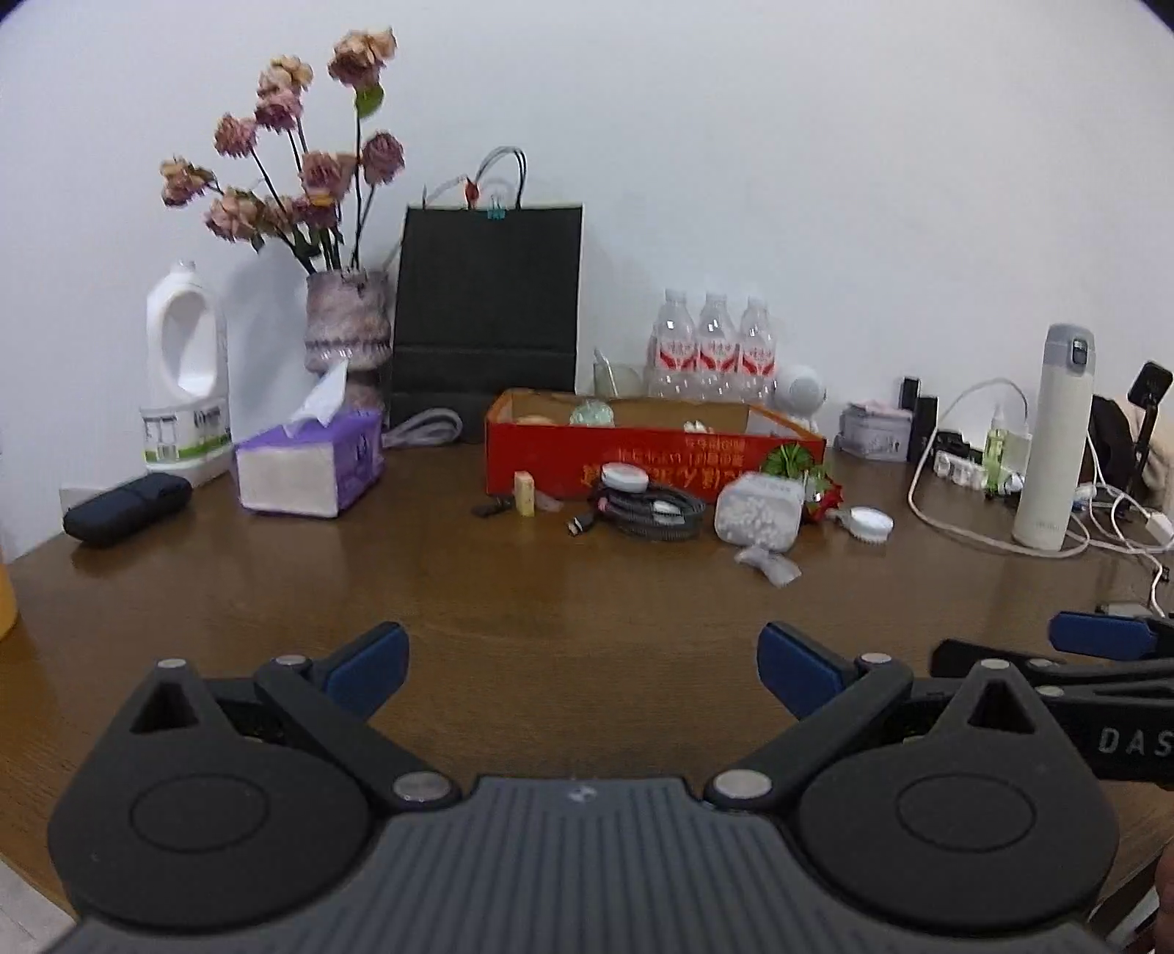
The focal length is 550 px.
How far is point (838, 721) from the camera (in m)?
0.073
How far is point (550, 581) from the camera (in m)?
0.348
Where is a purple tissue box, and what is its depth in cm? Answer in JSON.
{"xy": [315, 472], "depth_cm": 40.8}
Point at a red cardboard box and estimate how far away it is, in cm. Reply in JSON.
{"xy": [564, 455], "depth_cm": 49.1}
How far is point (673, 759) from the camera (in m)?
0.199
